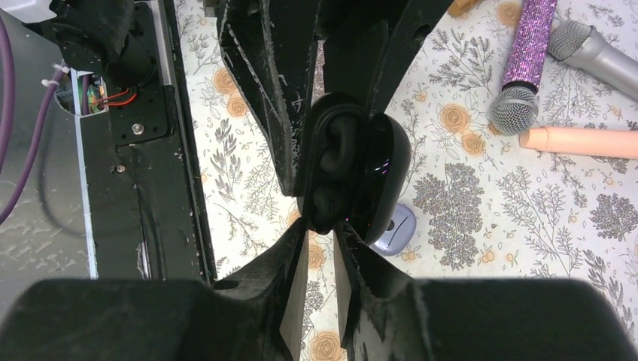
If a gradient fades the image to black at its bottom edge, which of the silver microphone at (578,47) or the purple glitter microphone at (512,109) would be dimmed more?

The purple glitter microphone

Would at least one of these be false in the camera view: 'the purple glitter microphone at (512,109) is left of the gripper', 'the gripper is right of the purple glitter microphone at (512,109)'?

Yes

